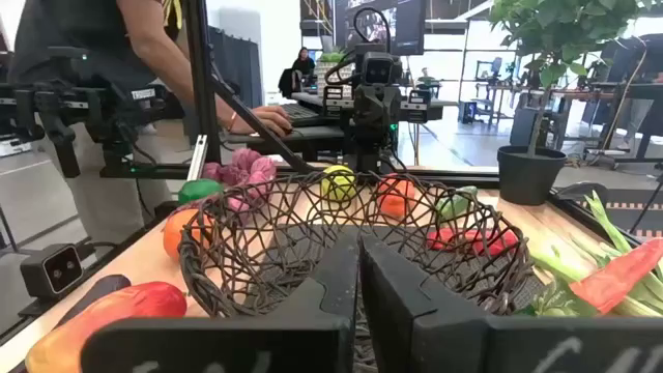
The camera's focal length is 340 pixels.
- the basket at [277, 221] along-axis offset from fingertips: 31.8 cm
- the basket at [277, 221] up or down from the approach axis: down
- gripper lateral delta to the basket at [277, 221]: 8.1 cm left
